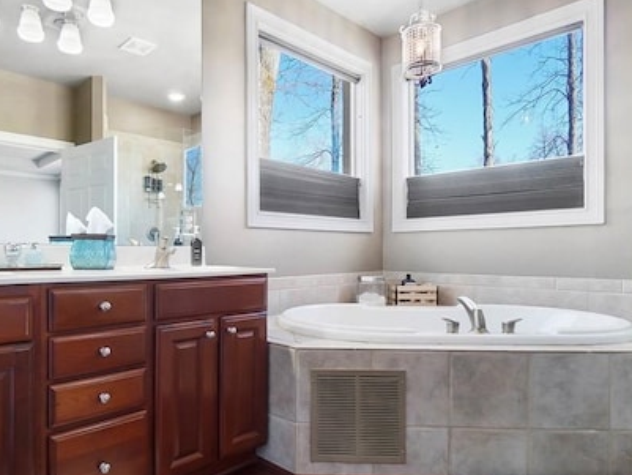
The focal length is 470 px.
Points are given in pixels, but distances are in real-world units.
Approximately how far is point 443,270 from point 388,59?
5.46ft

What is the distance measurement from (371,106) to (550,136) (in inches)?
47.2

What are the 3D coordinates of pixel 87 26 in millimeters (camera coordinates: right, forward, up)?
(-1053, 2058, 970)

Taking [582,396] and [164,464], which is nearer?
[164,464]

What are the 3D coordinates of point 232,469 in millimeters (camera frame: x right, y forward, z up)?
(-380, 2041, -1039)

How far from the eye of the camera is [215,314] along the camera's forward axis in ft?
6.35

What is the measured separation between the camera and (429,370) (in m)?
2.09

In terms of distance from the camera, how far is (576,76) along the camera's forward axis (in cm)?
323

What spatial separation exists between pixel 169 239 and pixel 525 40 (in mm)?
2632

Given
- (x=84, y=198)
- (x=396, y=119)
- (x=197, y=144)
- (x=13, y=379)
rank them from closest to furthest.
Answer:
(x=13, y=379)
(x=84, y=198)
(x=197, y=144)
(x=396, y=119)

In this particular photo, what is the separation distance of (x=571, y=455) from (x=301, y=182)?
2.05 meters

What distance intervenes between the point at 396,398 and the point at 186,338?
0.93 meters

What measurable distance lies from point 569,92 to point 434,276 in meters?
1.42

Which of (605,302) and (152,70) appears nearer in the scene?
(152,70)

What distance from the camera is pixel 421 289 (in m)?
3.42

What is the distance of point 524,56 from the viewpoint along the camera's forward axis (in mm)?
3411

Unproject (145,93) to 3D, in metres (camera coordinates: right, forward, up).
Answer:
(-0.87, 2.30, 0.73)

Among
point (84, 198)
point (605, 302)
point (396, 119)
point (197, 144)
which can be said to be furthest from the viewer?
point (396, 119)

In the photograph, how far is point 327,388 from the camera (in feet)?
6.77

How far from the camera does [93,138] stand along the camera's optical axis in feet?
6.77

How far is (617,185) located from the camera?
3.00 m

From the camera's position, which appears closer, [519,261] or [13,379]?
[13,379]

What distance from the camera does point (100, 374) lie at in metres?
1.50
